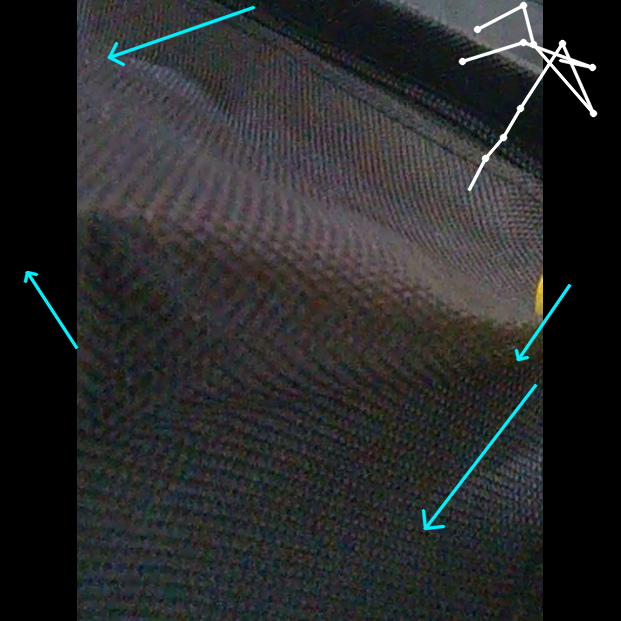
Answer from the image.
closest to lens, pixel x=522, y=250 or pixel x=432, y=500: pixel x=432, y=500
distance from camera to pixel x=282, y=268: 0.080 metres
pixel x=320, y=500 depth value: 0.082 metres
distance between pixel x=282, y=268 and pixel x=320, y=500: 0.030 metres
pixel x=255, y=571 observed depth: 0.077 metres
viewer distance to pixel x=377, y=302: 0.082 metres
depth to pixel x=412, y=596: 0.082 metres
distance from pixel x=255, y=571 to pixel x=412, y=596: 0.021 metres
